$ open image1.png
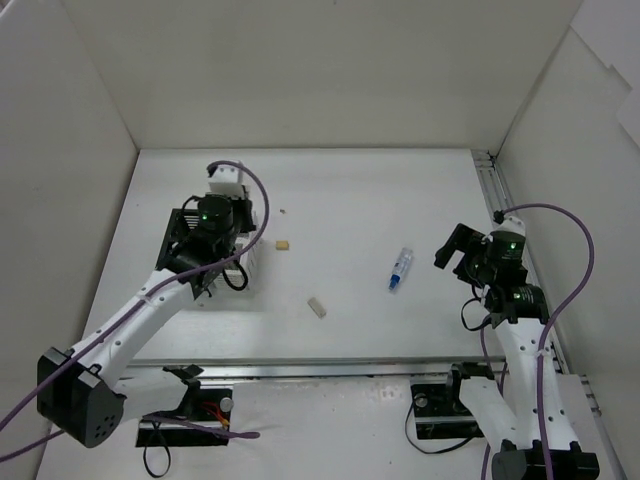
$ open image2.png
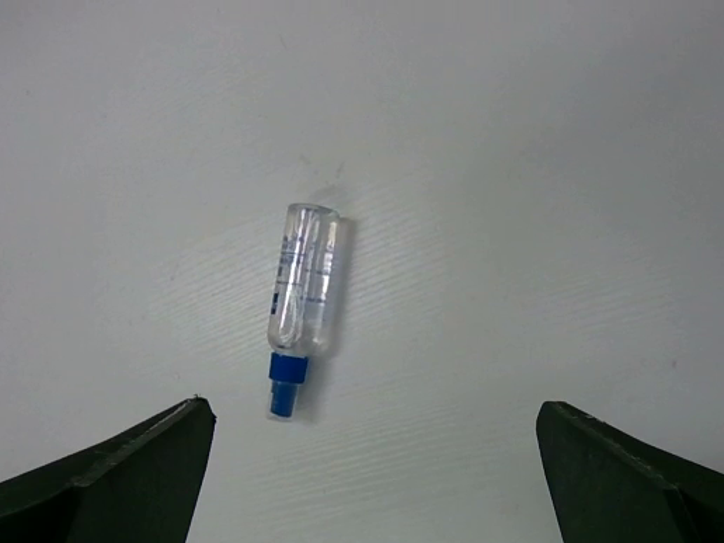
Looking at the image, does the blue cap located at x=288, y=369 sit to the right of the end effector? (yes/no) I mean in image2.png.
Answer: no
